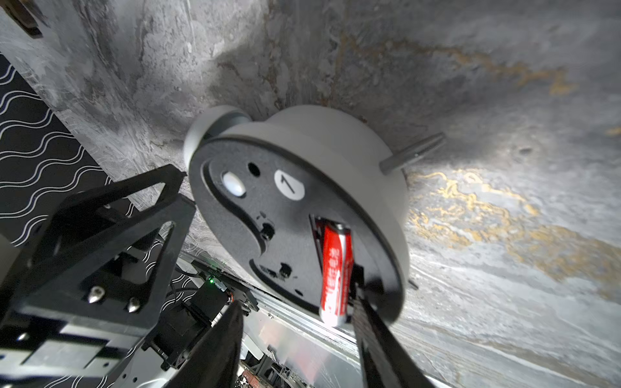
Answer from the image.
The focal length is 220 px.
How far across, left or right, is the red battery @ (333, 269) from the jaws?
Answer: Right: 1.3 centimeters
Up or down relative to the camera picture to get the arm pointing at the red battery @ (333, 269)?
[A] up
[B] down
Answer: [A] up
